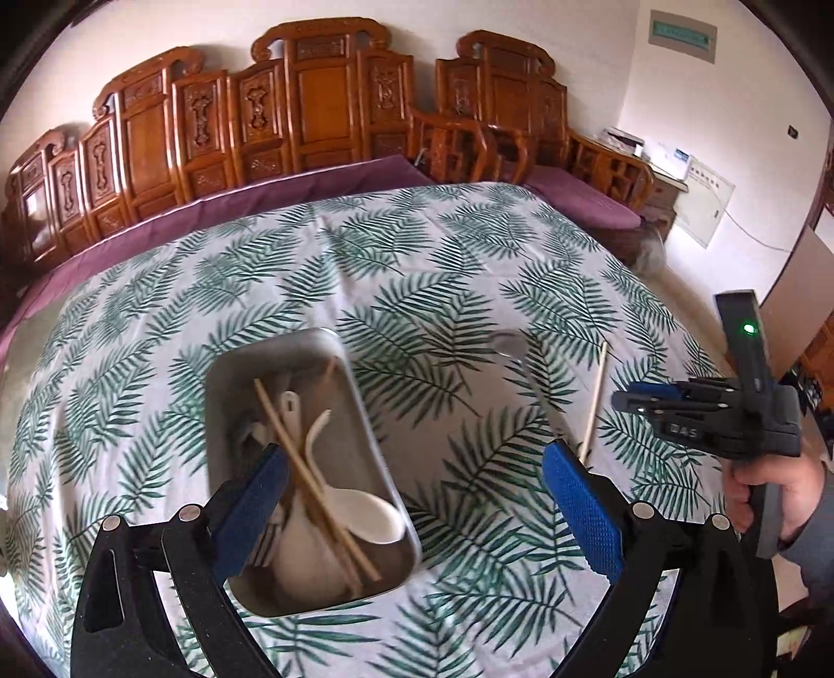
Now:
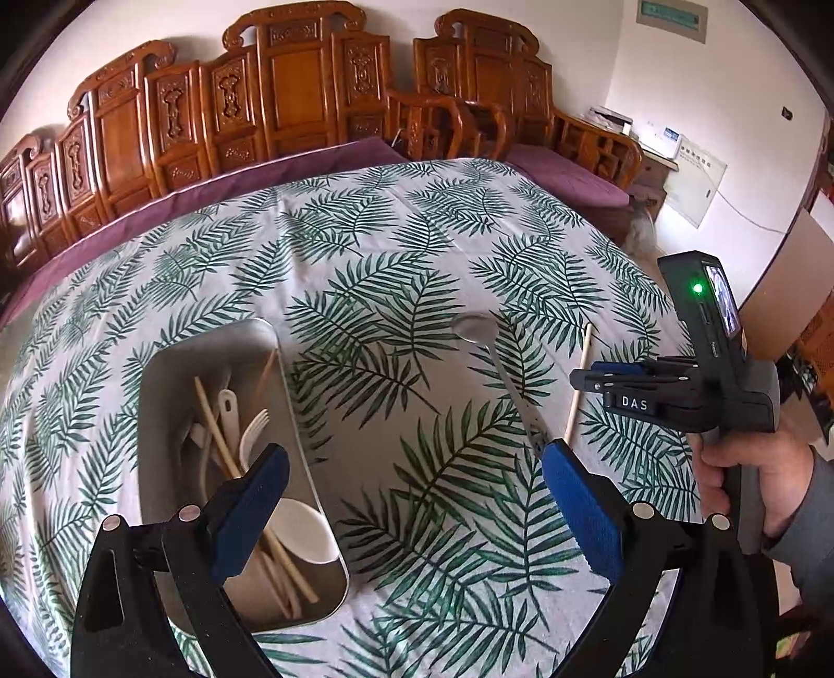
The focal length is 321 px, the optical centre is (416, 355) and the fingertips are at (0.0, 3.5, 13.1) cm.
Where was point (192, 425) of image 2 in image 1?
[251, 423]
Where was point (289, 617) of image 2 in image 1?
[351, 596]
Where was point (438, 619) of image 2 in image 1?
[482, 595]
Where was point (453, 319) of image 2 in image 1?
[488, 336]
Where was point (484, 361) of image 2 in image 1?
[516, 373]
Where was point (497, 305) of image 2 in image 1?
[525, 324]
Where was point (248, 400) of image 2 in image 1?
[309, 402]
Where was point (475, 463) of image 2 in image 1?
[511, 459]
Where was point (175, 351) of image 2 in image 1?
[236, 355]
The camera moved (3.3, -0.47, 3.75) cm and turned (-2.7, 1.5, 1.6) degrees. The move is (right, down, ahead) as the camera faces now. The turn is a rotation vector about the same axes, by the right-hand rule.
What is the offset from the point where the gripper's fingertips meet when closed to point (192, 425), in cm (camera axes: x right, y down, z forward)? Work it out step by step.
In image 1: (251, 423)
Lens distortion: too large to triangulate
Depth by eye ≈ 20.7 cm
Right of the camera ≈ -18.0 cm
Down from the camera ≈ 5.6 cm
From the fingertips = (right, down, depth) − fingertips = (-18.0, 5.6, 20.7) − (0.0, 3.5, 13.1) = (-18.0, 2.1, 7.6) cm
Between the fingers? no
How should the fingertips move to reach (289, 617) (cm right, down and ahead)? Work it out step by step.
In image 1: (351, 596)
Lens distortion: too large to triangulate
Depth by eye ≈ 13.6 cm
Right of the camera ≈ -7.8 cm
Down from the camera ≈ 16.1 cm
From the fingertips = (right, down, depth) − fingertips = (-7.8, 16.1, 13.6) − (0.0, 3.5, 13.1) = (-7.8, 12.6, 0.5) cm
Between the fingers? no
